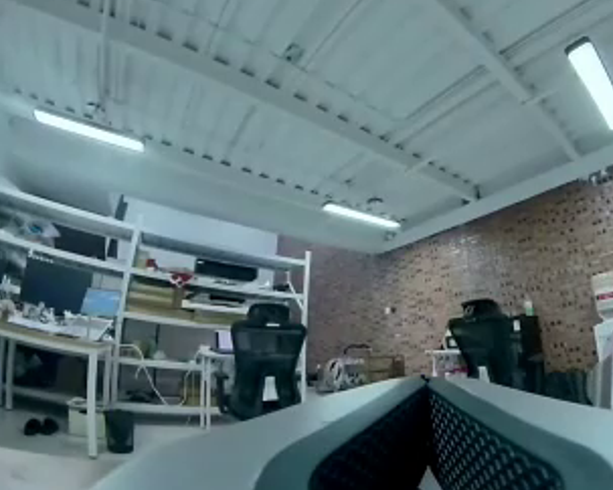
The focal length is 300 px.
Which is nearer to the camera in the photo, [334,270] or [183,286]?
[183,286]

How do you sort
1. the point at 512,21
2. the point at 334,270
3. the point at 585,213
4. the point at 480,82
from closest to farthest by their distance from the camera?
the point at 512,21
the point at 480,82
the point at 585,213
the point at 334,270

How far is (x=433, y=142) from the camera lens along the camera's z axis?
3.047 m

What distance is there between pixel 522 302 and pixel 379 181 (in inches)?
96.46

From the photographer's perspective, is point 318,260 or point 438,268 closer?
point 438,268

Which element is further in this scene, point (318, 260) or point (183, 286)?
point (318, 260)

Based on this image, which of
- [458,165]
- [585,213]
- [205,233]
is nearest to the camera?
[585,213]

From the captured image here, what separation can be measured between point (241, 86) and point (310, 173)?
162.8cm

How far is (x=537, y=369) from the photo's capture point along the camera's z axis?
8.133 feet

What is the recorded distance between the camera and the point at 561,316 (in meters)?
2.525

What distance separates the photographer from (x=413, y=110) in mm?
2634

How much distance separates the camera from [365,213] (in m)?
4.314

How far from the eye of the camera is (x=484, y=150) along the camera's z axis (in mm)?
3006

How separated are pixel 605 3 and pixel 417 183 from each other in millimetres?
3001

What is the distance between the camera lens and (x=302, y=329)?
2.279m

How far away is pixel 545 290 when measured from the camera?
2752 mm

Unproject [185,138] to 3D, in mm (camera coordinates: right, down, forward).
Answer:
(-1415, -1149, 3526)

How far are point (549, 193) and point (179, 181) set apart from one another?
187.82 inches

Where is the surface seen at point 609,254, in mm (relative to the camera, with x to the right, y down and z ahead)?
(3079, 158, 2118)

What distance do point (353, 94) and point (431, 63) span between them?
77.3 centimetres

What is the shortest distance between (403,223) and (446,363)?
97.98 inches

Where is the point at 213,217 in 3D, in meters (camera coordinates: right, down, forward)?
(-1.327, -0.373, 4.599)

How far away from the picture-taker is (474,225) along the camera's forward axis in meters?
3.821
